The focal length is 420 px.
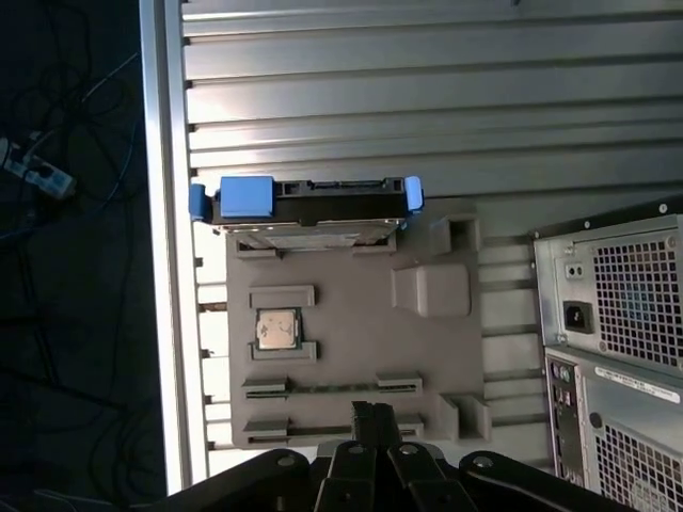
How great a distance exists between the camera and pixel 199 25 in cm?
37.3

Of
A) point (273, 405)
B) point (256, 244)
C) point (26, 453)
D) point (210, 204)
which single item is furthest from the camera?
point (26, 453)

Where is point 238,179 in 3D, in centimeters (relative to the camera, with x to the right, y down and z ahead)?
(-5.2, -4.1, 21.1)

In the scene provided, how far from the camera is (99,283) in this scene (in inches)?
44.81

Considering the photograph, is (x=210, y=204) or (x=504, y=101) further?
(x=504, y=101)

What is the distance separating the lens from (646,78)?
38.2cm

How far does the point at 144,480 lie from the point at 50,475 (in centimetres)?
24.9

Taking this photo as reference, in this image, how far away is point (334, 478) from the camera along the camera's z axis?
0.093 metres

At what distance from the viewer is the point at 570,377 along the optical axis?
0.322 m

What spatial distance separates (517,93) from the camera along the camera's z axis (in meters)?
0.379

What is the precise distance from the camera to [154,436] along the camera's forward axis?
114.3 centimetres

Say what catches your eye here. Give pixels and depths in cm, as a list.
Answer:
- disk (311, 213): 21.6 cm
- matte grey moulded holder (352, 321): 36.1 cm
- ribbed aluminium table (427, 108): 37.6 cm

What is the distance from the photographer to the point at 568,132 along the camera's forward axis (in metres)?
0.379

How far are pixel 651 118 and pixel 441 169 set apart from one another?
20.1cm

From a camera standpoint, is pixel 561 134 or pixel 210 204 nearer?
pixel 210 204

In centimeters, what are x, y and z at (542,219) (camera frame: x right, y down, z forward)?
(18.0, -3.8, 37.5)

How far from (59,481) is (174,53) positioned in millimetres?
1251

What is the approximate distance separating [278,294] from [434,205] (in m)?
0.156
